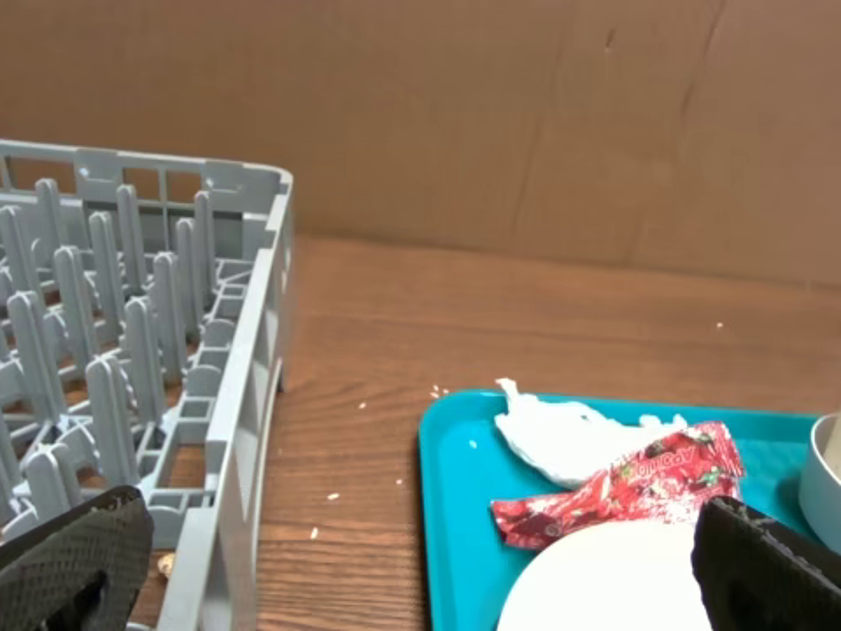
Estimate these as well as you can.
If the red printed wrapper were slid right in the camera's view with the gripper held still, would the two get closer? Answer: No
If the camera were rotated 180 degrees about its viewing axis, would the red printed wrapper appear to the left of the gripper? Answer: Yes
